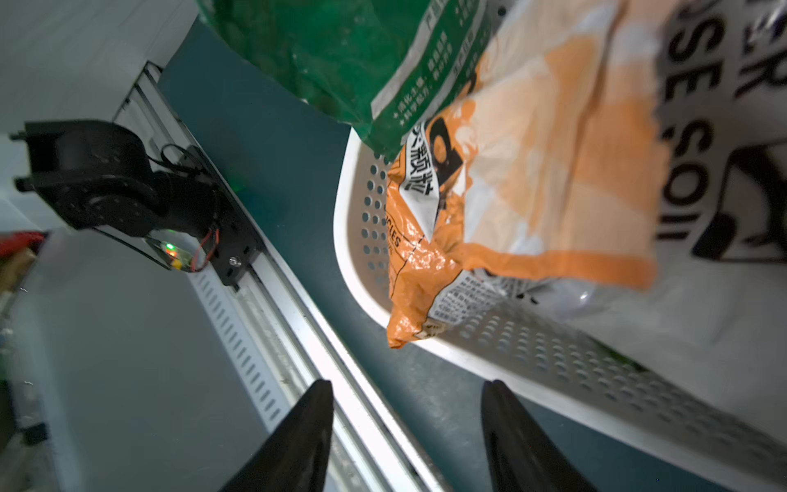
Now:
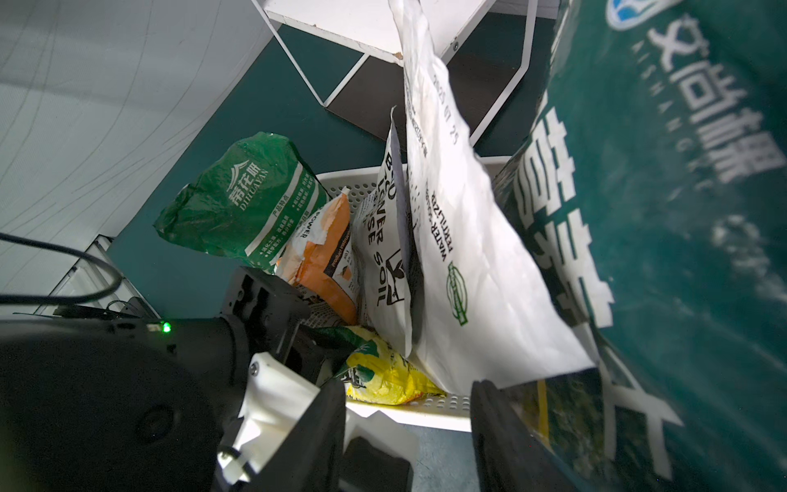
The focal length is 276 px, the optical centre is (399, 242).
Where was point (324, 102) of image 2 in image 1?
out of view
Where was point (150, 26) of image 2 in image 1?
out of view
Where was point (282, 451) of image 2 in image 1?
on the gripper
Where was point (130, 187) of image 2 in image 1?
[177, 6]
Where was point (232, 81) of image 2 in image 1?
out of view
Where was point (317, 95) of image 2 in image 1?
out of view
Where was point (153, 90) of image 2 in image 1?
out of view
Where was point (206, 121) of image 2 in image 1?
out of view
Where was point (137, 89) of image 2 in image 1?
out of view
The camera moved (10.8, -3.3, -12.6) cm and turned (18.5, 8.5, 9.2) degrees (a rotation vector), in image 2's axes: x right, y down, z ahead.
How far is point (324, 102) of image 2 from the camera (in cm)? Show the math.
In image 1: out of view, so can't triangulate
Depth: about 54.4 cm
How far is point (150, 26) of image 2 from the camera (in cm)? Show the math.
In image 1: out of view, so can't triangulate
Depth: about 51.9 cm
